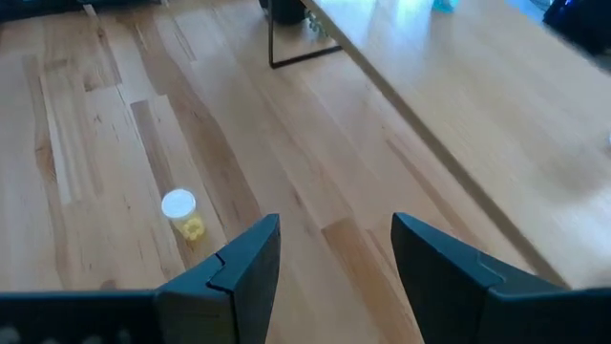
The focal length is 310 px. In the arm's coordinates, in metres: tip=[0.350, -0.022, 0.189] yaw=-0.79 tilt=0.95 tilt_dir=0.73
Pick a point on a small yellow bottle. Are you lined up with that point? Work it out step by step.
Small yellow bottle: pixel (183, 213)
Spot straight below the gripper: (307, 317)
Offset right in the picture ≈ -0.106 m
Offset up in the picture ≈ 0.065 m
Picture right, in the arm's axes = (cos(yaw), sin(yaw)) = (cos(-0.79), sin(-0.79)) = (0.704, -0.710)
Picture up, in the arm's axes = (-sin(yaw), cos(yaw)) = (0.710, 0.704)
Move = offset right × picture right + offset up × picture up = -0.106 × (0.704, -0.710) + 0.065 × (0.710, 0.704) = (-0.028, 0.121) m
New position = tip + move = (0.350, -0.022) + (-0.028, 0.121) = (0.322, 0.099) m
Distance to move = √((-0.028)² + 0.121²) = 0.124 m
Lined up (within 0.02 m)? 0.124 ≥ 0.02, so no
